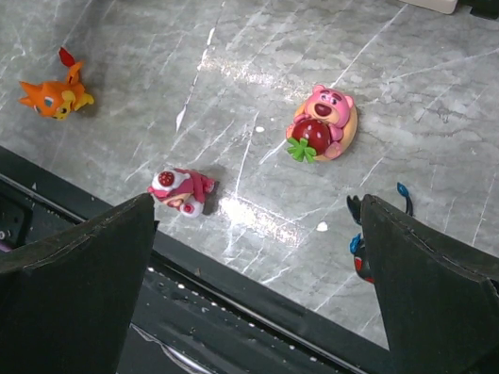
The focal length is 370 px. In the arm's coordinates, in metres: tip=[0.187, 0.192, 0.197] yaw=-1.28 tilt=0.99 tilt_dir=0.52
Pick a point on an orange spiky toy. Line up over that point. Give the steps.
Orange spiky toy: pixel (52, 99)
Where the gripper would land: (337, 194)
Error right in the picture ≈ -0.270 m
Error up in the picture ≈ 0.093 m
Picture right, in the arm's axes = (cos(yaw), sin(yaw)) = (cos(-1.28), sin(-1.28)) = (0.287, -0.958)
Picture up, in the arm's axes = (-sin(yaw), cos(yaw)) = (0.958, 0.287)
Move = error right × picture right + error up × picture up = -0.270 × (0.287, -0.958) + 0.093 × (0.958, 0.287) = (0.012, 0.285) m
Goal = tip + move = (0.187, 0.192) + (0.012, 0.285) = (0.199, 0.477) m
Length of the move = √(0.012² + 0.285²) = 0.285 m
Already lined up (within 0.02 m)? 0.285 ≥ 0.02, so no
